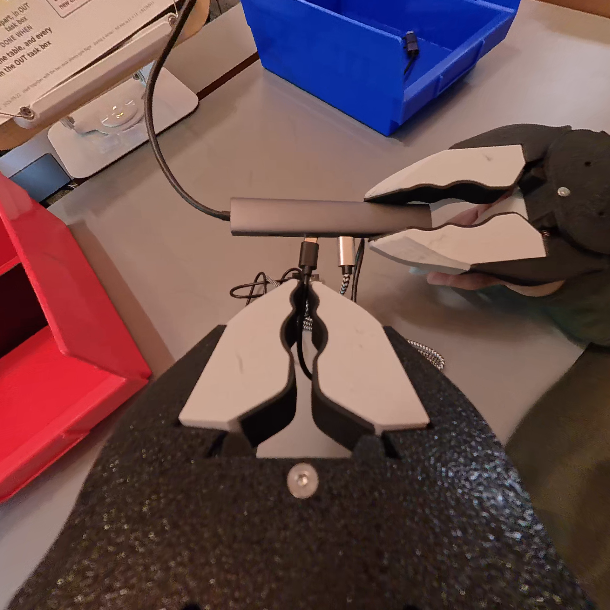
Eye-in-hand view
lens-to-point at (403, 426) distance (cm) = 6.3
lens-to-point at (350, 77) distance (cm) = 30.4
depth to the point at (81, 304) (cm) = 22.4
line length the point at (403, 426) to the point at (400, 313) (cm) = 20.1
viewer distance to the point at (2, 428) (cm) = 25.5
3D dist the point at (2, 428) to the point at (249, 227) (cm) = 33.6
